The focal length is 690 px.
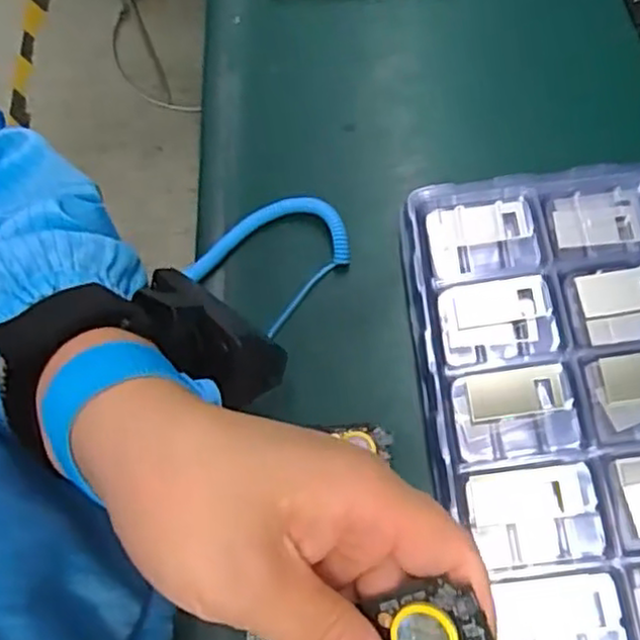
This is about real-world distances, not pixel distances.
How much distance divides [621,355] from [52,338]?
0.248 metres

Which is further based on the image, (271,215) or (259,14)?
(259,14)

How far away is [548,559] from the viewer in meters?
0.298

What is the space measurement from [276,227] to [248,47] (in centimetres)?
14.2

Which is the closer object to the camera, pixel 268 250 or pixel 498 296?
pixel 498 296

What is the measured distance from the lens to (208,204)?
41.2 cm

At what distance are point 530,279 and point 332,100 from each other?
0.601ft

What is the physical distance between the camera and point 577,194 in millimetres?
360

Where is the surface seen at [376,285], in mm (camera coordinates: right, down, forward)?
(33, -20, 392)

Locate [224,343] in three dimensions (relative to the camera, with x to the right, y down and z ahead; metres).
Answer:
(-0.036, 0.009, 0.274)

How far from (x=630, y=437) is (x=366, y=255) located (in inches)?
6.70

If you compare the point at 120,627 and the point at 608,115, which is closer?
the point at 120,627

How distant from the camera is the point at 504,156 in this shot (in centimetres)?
40.5

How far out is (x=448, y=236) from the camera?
1.199ft

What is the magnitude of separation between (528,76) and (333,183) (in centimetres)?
14.2

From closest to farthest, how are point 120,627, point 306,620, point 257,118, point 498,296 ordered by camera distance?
point 306,620 → point 120,627 → point 498,296 → point 257,118

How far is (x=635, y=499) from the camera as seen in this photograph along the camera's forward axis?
0.301 m

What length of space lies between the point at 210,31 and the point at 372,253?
0.201 meters

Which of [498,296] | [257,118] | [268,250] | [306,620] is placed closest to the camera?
[306,620]

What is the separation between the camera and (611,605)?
28.8 cm

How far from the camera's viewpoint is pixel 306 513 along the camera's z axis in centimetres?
19.4

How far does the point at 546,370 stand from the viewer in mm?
326

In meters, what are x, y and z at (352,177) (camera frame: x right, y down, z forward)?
(0.020, -0.086, 0.414)
